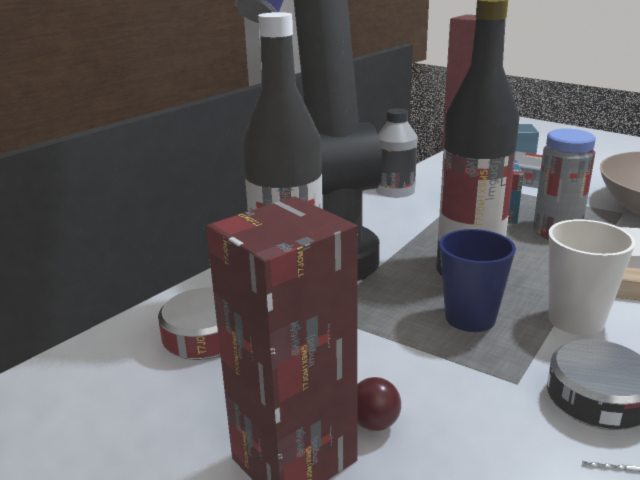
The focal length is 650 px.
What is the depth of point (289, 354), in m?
0.414
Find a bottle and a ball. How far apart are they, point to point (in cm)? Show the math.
Bottle: at (398, 156), depth ≈ 94.3 cm
Ball: at (377, 404), depth ≈ 51.1 cm
Offset across the image ≈ 25.9 cm
Depth offset = 94.3 − 51.1 = 43.2 cm
Straight-line distance = √(offset across the image² + depth offset²) = √(25.9² + 43.2²) = 50.4 cm
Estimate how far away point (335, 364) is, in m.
0.448
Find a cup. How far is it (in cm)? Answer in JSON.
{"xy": [585, 273], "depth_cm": 60.7}
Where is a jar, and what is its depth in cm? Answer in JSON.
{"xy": [564, 178], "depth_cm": 78.7}
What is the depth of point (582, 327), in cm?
64.1
